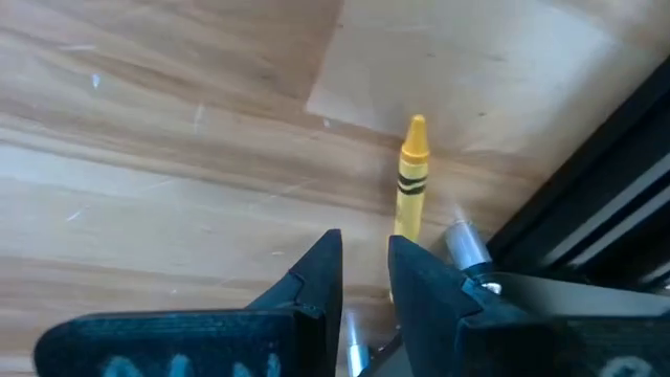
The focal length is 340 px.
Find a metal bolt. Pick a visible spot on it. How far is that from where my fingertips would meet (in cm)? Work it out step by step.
Where the fingertips would meet: at (373, 246), depth ~ 10.9 cm
Metal bolt: at (464, 248), depth ~ 12.8 cm
Forward = object depth - fingertip depth = 12.8 - 10.9 = 1.9 cm
Right of the fingertips ~ 3.6 cm
Down from the fingertips ~ 0.4 cm
Straight-line distance = sqrt(forward**2 + right**2 + down**2) = sqrt(1.9**2 + 3.6**2 + 0.4**2) = 4.1 cm
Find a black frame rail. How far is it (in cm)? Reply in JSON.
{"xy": [586, 209], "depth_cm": 11.3}
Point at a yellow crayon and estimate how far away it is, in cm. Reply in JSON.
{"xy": [411, 172], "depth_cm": 10.7}
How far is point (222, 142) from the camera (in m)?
0.096
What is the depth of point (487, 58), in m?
0.088
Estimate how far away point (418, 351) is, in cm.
7.9
